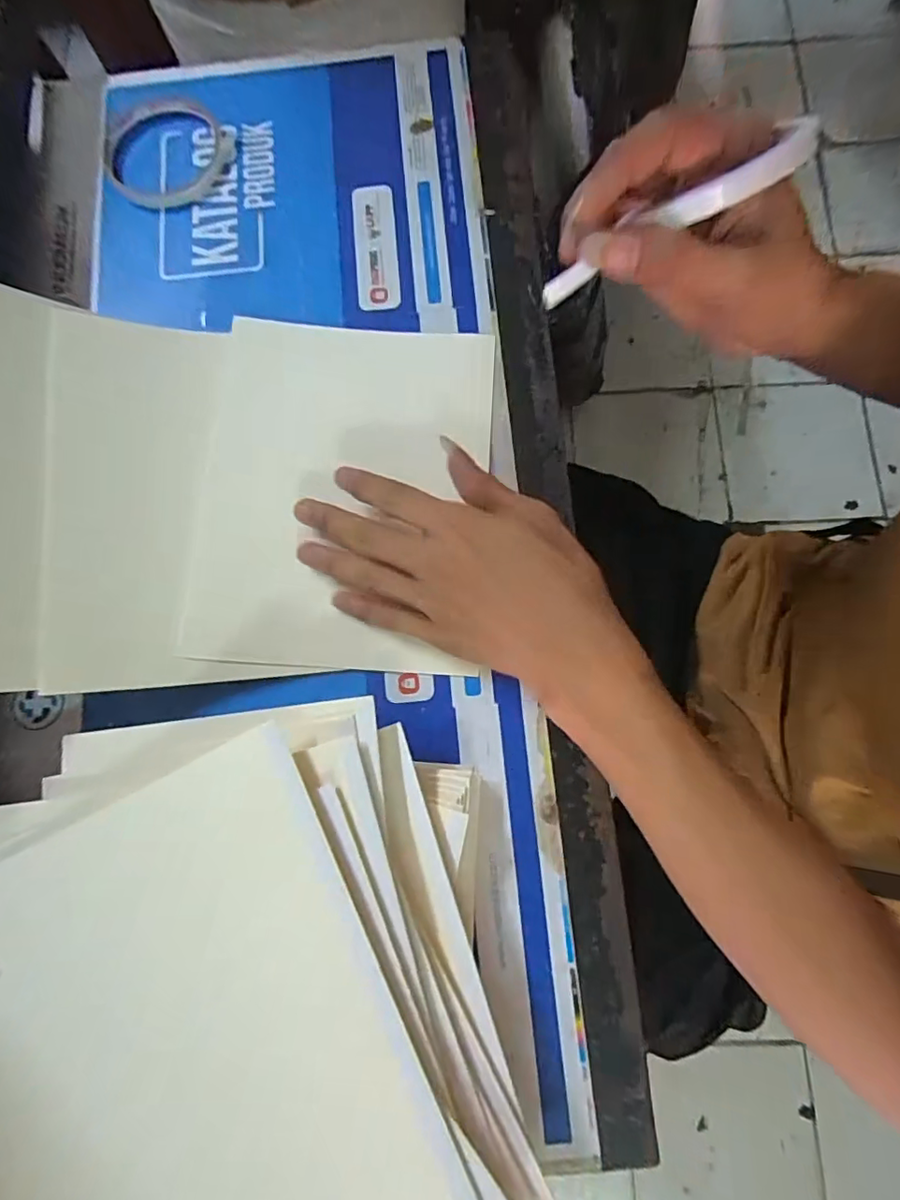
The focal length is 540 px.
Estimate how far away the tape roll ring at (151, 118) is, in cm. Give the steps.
Edges: (105, 155), (234, 155)
Real size ≈ 8.8 cm
Size in the image = 234 - 105 = 129 px
Distance from the camera = focal length * real size / size in the image = 540 * 8.8 / 129 = 36.8 cm
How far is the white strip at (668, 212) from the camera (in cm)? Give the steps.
Edges: (543, 290), (820, 130)
Real size ≈ 13.1 cm
Size in the image = sqrt((820 - 543)^2 + (290 - 130)^2) = 320 px
Distance from the camera = focal length * real size / size in the image = 540 * 13.1 / 320 = 22.1 cm
